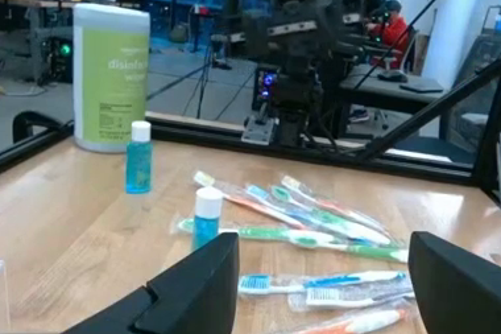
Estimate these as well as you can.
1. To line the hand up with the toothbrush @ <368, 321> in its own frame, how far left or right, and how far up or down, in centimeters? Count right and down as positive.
6.3, 19.2
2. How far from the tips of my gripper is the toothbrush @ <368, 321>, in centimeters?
28.9
